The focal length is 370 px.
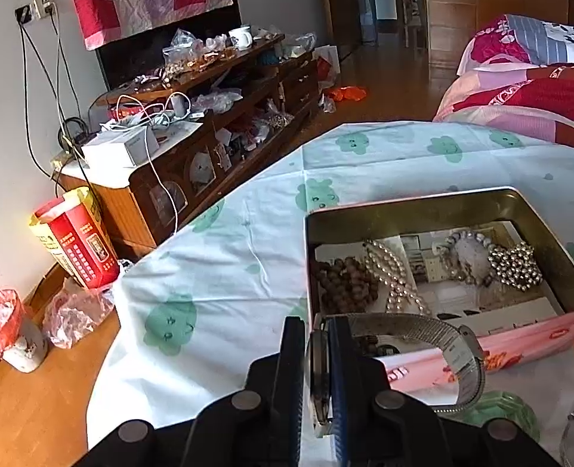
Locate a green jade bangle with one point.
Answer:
(505, 404)

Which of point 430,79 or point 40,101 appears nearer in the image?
point 40,101

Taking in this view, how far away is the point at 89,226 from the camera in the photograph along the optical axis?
1143mm

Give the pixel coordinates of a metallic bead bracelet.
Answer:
(517,263)

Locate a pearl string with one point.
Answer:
(389, 270)

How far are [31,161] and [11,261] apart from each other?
0.38 metres

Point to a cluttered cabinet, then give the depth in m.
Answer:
(201, 144), 1.319 m

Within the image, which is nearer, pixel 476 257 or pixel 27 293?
pixel 476 257

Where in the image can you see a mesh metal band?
(428, 331)

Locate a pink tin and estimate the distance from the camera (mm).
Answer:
[428, 199], 300 mm

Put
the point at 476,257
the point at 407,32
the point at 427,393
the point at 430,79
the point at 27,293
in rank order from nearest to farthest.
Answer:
the point at 427,393, the point at 476,257, the point at 27,293, the point at 430,79, the point at 407,32

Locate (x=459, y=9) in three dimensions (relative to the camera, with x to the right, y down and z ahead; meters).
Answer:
(1.353, -1.809, 2.307)

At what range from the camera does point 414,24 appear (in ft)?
12.04

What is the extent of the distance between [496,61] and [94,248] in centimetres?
149.8

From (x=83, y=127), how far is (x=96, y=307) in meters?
0.70

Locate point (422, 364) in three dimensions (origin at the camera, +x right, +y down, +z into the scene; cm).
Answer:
(7.9, 7.7, 19.6)

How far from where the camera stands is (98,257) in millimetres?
1183

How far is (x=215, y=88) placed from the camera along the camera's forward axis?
156.1 centimetres

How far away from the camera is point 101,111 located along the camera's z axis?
1299 millimetres

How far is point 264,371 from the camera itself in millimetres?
91

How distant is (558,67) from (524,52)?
406mm

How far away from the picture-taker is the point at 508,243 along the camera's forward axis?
11.56 inches

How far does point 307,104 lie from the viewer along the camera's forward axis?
6.560 ft
